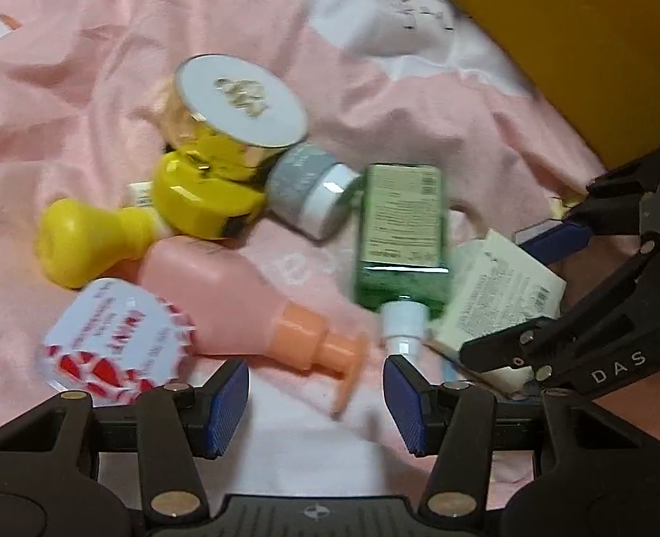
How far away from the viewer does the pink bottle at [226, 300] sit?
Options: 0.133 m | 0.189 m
0.189 m

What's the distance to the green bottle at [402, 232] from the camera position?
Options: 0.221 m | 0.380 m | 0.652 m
0.221 m

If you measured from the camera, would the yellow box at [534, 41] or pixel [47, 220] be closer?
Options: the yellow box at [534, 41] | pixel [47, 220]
pixel [47, 220]

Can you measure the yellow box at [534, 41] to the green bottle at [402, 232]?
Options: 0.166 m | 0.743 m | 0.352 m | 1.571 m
0.166 m

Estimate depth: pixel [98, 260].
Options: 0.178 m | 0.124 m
0.178 m

